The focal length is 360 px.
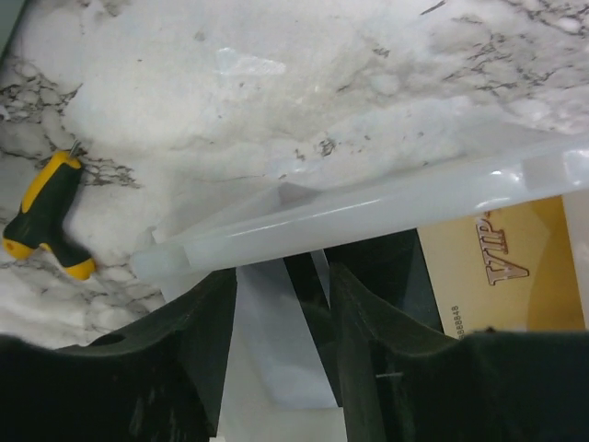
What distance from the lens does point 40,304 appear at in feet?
0.793

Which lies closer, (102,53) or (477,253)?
(477,253)

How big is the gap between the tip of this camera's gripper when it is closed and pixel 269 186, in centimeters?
4.4

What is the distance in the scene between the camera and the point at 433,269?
0.141 meters

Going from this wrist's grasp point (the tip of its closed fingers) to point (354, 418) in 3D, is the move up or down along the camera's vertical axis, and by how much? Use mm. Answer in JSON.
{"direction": "down", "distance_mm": 32}

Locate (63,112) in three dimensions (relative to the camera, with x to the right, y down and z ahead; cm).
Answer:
(-12.5, -5.9, 19.0)

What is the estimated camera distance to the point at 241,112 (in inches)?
6.47

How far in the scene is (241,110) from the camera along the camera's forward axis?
164 millimetres

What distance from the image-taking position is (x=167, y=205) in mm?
190

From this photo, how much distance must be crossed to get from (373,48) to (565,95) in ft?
0.238

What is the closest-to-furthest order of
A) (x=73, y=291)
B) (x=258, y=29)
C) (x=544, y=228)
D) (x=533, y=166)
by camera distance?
1. (x=533, y=166)
2. (x=544, y=228)
3. (x=258, y=29)
4. (x=73, y=291)

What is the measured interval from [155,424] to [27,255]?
0.198m

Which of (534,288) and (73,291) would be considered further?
(73,291)

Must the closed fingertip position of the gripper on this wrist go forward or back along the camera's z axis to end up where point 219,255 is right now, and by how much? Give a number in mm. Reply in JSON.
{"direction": "back", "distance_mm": 36}

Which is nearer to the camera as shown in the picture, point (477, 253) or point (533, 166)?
point (533, 166)

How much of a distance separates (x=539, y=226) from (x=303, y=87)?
0.106m

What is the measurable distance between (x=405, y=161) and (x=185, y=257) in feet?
0.316

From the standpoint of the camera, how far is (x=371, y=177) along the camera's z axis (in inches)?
6.20

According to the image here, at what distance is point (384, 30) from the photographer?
139 mm

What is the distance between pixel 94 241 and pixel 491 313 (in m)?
0.210

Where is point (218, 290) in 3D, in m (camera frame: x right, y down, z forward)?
(-0.025, 0.022, 0.117)

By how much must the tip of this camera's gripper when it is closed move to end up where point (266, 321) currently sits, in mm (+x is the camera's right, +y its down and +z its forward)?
(-9, 29, 28)

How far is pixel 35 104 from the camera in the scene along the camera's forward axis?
19.3 cm

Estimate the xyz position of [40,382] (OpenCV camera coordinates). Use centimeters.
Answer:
(-3.1, 1.9, 4.2)

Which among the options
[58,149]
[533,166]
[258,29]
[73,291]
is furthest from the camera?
[73,291]

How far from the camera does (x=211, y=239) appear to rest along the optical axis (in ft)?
0.369
